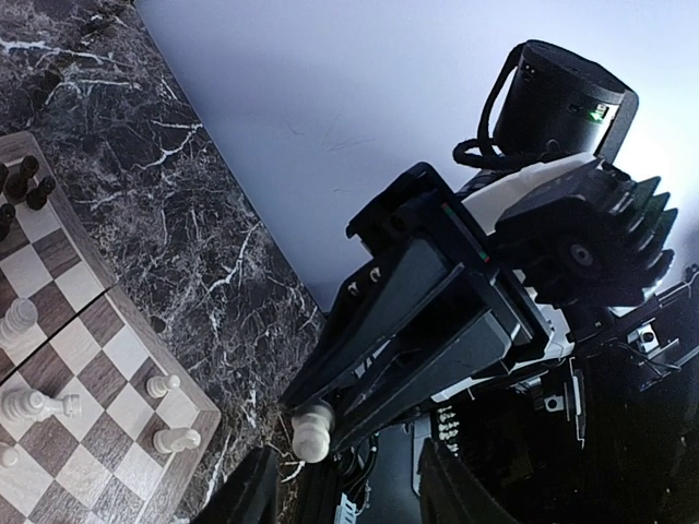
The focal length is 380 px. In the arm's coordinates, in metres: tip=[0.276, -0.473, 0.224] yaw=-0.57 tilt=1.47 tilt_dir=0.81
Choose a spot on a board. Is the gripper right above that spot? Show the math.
Board: at (79, 341)
Where the gripper would land: (69, 491)
Error right in the picture ~ -0.037 m, ignoring height (the point only appears right of the landing spot because of the viewpoint)
Error up in the picture ~ 0.091 m
Picture right, in the arm's axes = (cos(yaw), sin(yaw)) = (cos(-0.57), sin(-0.57)) = (0.842, -0.540)
Picture up, in the arm's axes = (-sin(yaw), cos(yaw)) = (0.540, 0.842)
Move = error right * picture right + error up * picture up = -0.037 * (0.842, -0.540) + 0.091 * (0.540, 0.842) = (0.018, 0.097) m
Goal = tip + move = (0.276, -0.473) + (0.018, 0.097) = (0.294, -0.376) m
Length of the move = sqrt(0.018**2 + 0.097**2) = 0.099 m
Lined up (within 0.02 m)? 0.099 >= 0.02, so no
